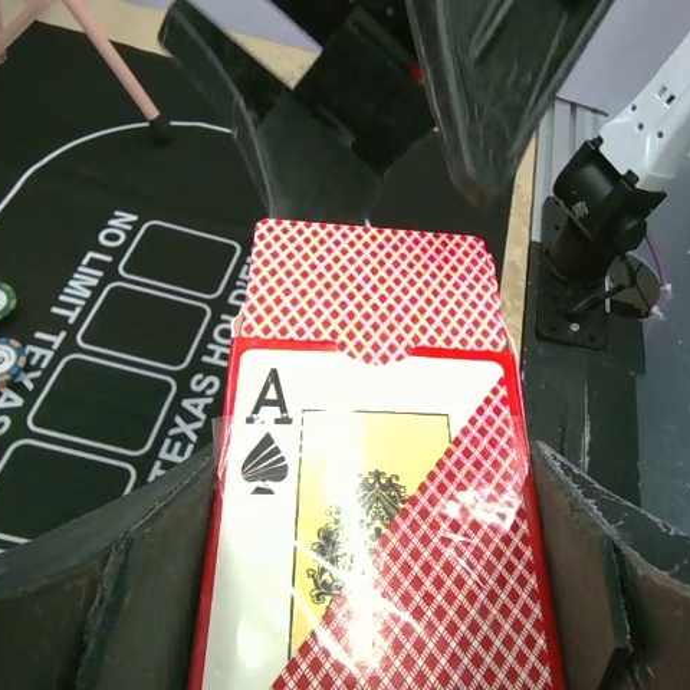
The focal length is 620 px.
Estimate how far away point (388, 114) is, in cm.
23.9
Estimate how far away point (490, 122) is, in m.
0.150
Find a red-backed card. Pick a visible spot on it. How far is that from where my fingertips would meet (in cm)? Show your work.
Where the fingertips would meet: pixel (383, 452), depth ≈ 14.8 cm
Red-backed card: pixel (374, 578), depth ≈ 10.9 cm
Ahead = object depth - fingertip depth = 10.9 - 14.8 = -3.9 cm
Right of the fingertips ≈ 0.1 cm
Down from the fingertips ≈ 1.6 cm
Distance = sqrt(ahead^2 + right^2 + down^2) = sqrt((-3.9)^2 + 0.1^2 + 1.6^2) = 4.2 cm
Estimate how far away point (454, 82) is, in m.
0.147
